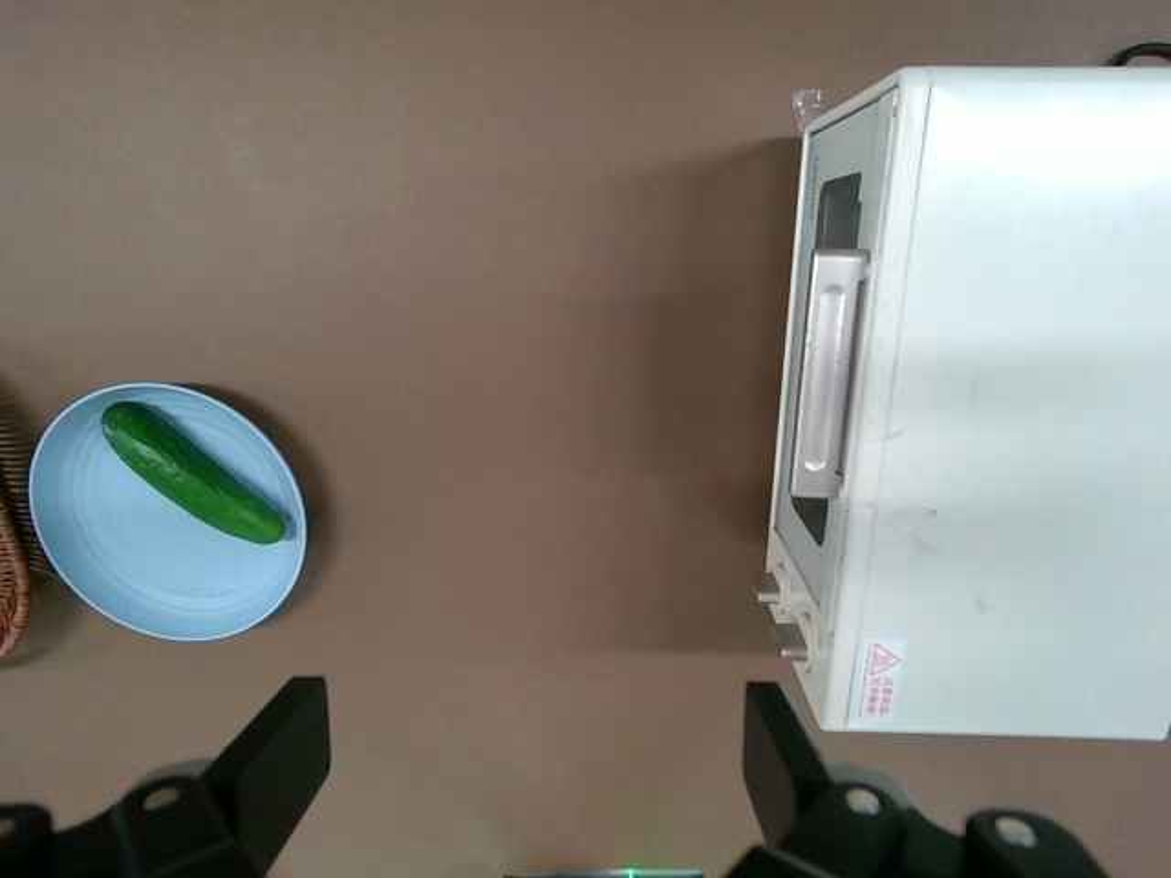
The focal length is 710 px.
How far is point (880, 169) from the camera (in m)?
0.338
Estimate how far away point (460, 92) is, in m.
0.509
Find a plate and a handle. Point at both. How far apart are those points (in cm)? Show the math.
Plate: at (139, 558), depth ≈ 60.1 cm
Handle: at (838, 269), depth ≈ 35.5 cm
Difference across the image ≈ 54.8 cm
Depth difference = 60.1 − 35.5 = 24.6 cm
Distance = √(difference across the image² + depth difference²) = √(54.8² + 24.6²) = 60.1 cm
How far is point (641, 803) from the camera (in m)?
0.679
